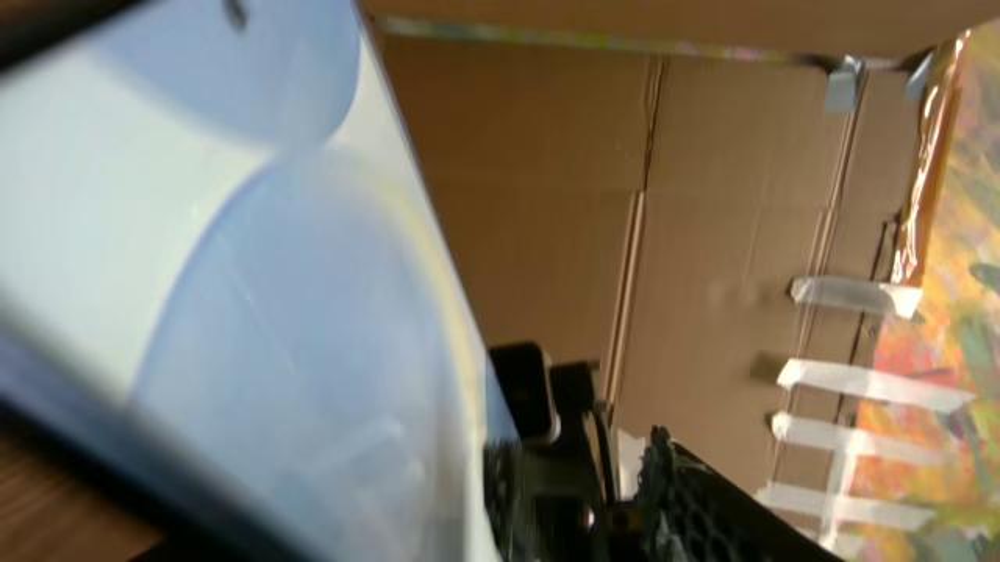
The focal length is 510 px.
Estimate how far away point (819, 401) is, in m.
0.890
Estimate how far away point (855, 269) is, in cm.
84.0
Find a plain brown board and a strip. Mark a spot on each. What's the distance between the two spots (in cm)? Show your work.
Plain brown board: at (872, 28), depth ~ 66.6 cm
Strip: at (849, 380), depth ~ 87.8 cm
Difference in the image plane ~ 52.0 cm
Depth difference = 87.8 - 66.6 = 21.2 cm
Straight-line distance = sqrt(difference in the image plane**2 + depth difference**2) = sqrt(52.0**2 + 21.2**2) = 56.2 cm
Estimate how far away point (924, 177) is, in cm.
79.6
